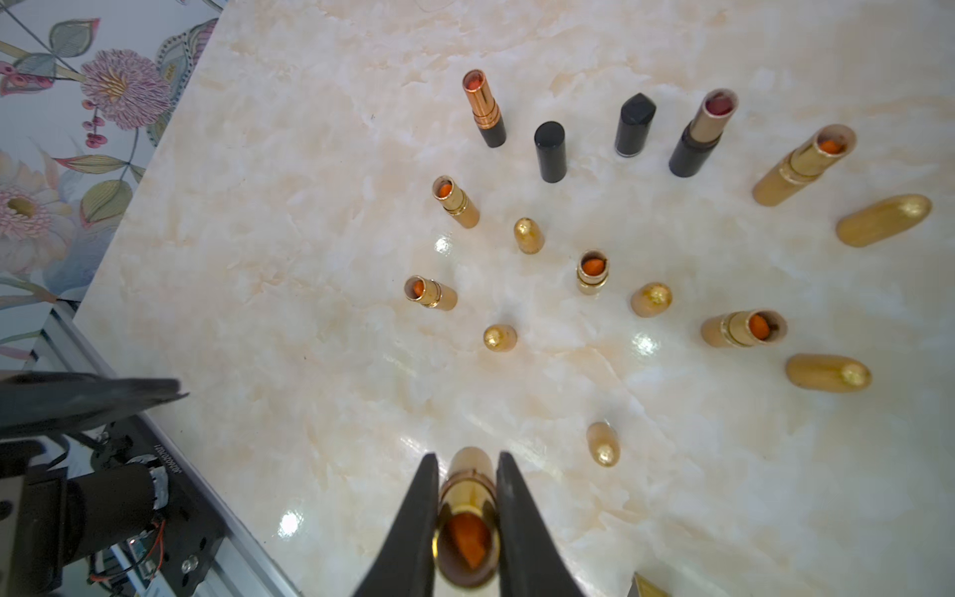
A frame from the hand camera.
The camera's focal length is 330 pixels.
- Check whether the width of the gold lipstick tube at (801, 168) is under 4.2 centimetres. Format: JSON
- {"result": true}
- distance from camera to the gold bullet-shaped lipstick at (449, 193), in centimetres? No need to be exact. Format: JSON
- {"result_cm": 23}
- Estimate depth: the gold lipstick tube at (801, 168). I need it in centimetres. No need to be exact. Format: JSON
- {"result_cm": 18}
